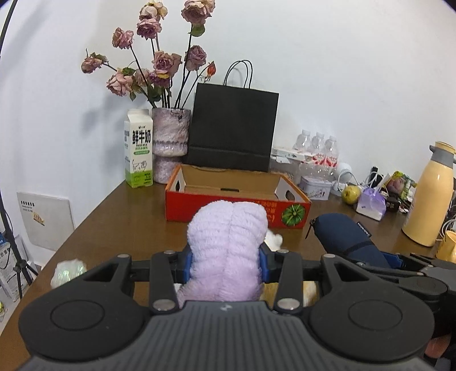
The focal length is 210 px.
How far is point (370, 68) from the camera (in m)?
0.656
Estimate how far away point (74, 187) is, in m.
0.754
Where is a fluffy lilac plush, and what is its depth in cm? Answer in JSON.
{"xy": [228, 245], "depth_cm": 11.8}
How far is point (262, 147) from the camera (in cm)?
64.2
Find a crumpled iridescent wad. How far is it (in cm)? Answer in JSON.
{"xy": [68, 272], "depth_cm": 19.3}
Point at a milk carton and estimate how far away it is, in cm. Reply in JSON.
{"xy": [138, 148], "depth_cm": 57.2}
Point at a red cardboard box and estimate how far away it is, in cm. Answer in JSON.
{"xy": [191, 205], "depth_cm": 43.9}
